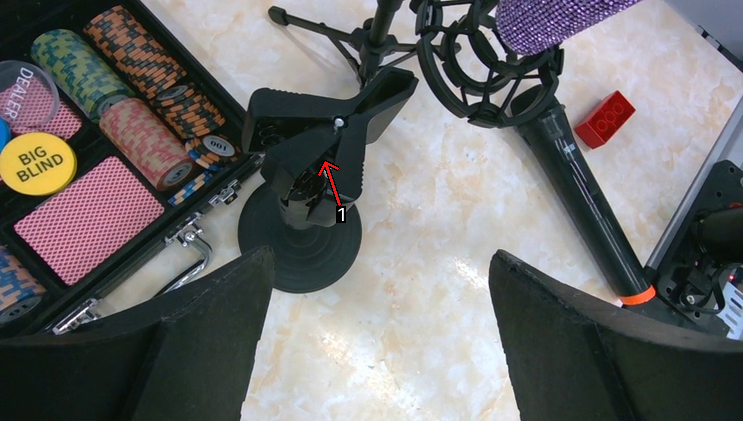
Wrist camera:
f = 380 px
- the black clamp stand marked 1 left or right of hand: Left
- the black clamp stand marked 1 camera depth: 14.3 cm
